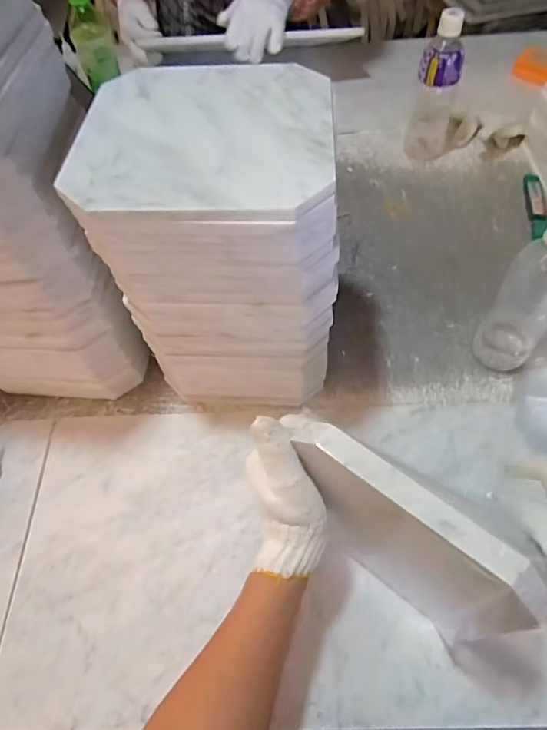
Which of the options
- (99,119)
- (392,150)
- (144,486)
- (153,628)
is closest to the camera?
(99,119)

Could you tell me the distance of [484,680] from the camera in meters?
0.420

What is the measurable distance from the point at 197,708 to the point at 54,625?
0.217m

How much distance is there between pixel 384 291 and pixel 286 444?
0.391m

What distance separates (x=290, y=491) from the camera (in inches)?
13.92

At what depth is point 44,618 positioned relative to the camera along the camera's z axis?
459 mm

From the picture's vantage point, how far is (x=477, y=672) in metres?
0.421

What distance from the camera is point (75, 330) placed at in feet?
1.548

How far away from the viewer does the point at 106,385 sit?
0.565 meters

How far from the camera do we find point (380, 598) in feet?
1.501

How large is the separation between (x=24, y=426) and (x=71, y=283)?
0.232m

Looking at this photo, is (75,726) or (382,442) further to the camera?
(382,442)

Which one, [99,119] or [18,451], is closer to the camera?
[99,119]

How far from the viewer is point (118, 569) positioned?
48.1 centimetres

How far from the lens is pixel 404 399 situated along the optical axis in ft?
1.911

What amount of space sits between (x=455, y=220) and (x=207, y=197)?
55.2 centimetres

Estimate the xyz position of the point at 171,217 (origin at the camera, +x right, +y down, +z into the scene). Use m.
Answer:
(-0.070, -0.102, 0.330)

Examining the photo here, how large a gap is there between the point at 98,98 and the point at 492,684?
614 millimetres

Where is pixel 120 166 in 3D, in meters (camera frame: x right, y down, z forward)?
(-0.112, -0.145, 0.350)

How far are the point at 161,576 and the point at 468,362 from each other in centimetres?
44.0

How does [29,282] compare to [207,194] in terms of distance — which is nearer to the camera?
[207,194]

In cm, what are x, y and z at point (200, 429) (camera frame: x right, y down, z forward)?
(-8.5, 7.5, 55.8)

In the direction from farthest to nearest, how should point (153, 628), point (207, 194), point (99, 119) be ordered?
point (153, 628) → point (99, 119) → point (207, 194)
